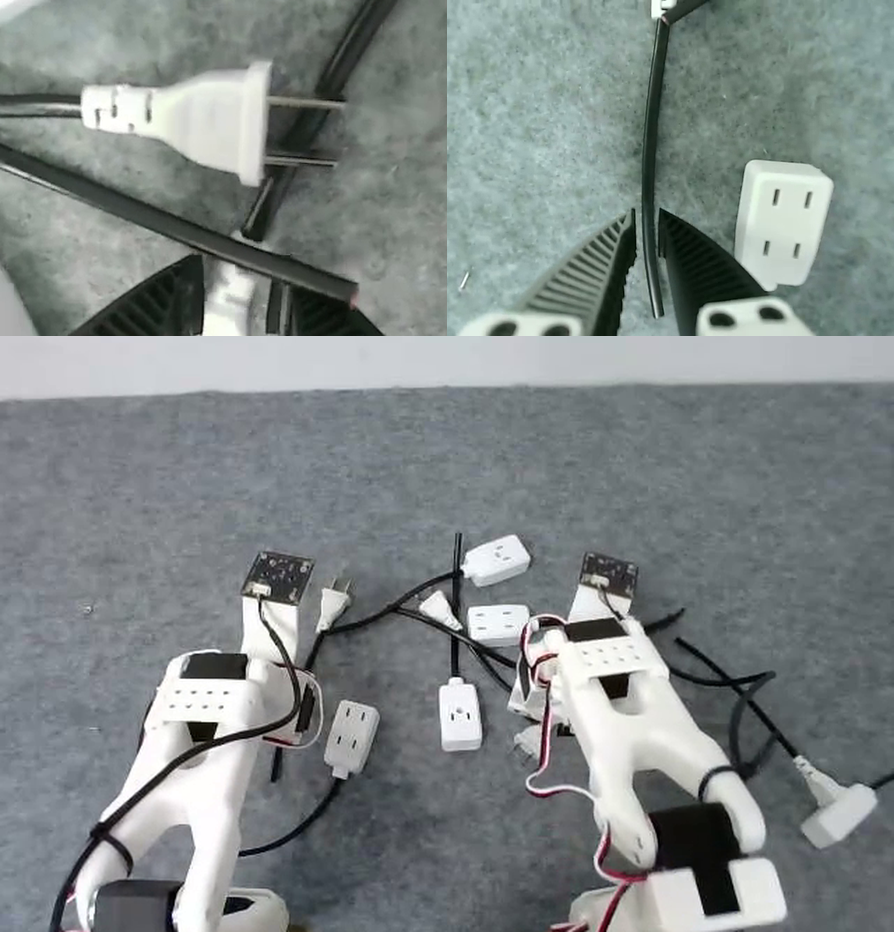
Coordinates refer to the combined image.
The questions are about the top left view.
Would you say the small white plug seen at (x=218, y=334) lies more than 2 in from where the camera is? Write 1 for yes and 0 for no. 1
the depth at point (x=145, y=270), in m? Approx. 0.128 m
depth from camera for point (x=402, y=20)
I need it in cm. Approx. 10.5 cm
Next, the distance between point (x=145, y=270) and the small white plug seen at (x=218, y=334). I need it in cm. Approx. 2.4 cm
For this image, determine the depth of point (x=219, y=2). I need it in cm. Approx. 10.8 cm
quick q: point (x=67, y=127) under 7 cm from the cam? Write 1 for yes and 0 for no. 0
